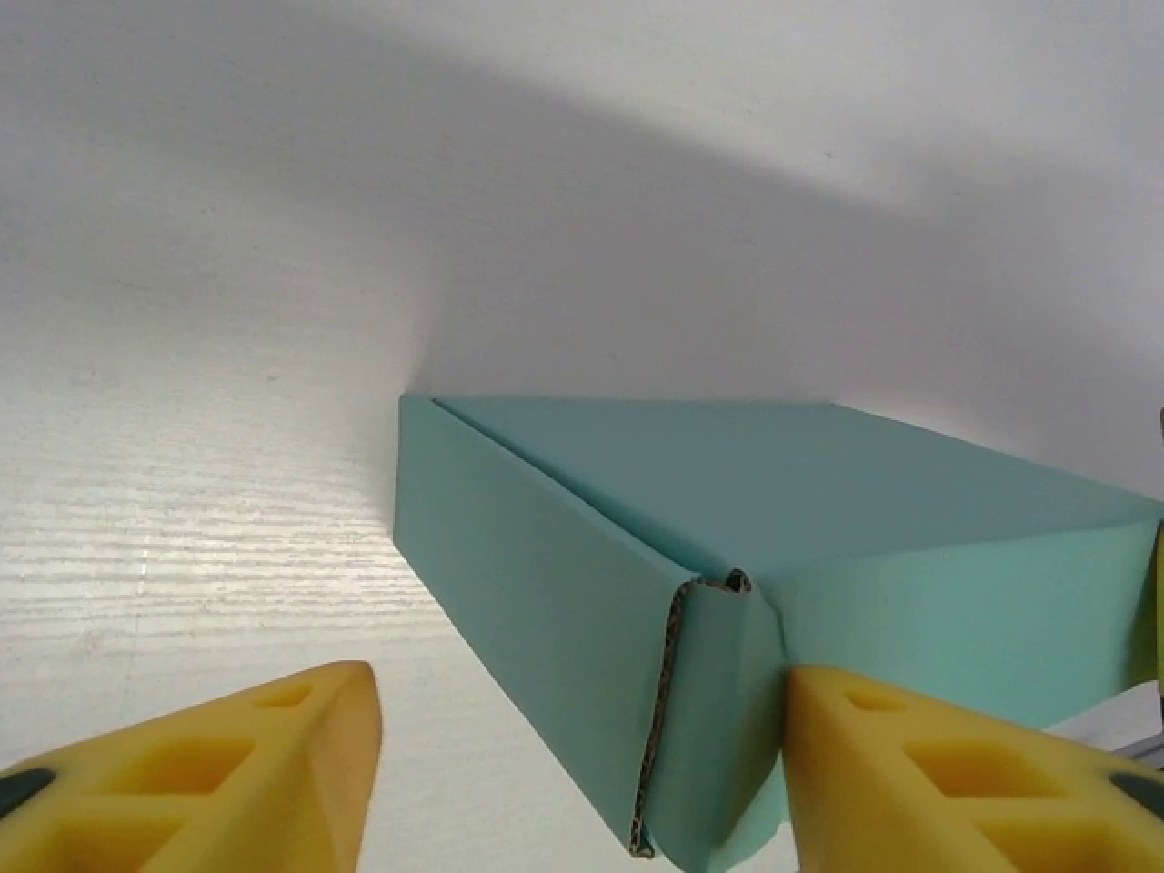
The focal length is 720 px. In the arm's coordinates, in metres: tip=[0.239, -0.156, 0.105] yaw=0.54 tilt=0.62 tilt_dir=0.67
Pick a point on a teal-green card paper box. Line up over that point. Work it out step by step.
Teal-green card paper box: at (637, 562)
Where the gripper would land: (590, 701)
Gap right in the image ≈ 0.005 m
Gap up in the image ≈ 0.020 m
Image right, in the arm's axes = (cos(yaw), sin(yaw)) = (cos(0.54), sin(0.54)) = (0.858, 0.514)
Image up, in the arm's axes = (-sin(yaw), cos(yaw)) = (-0.514, 0.858)
Move = gap right · image right + gap up · image up = 0.005 · (0.858, 0.514) + 0.020 · (-0.514, 0.858) = (-0.006, 0.020) m
Goal = tip + move = (0.239, -0.156) + (-0.006, 0.020) = (0.233, -0.136) m
Distance to move = √((-0.006)² + 0.020²) = 0.021 m
Already lined up (within 0.02 m)? 0.021 ≥ 0.02, so no
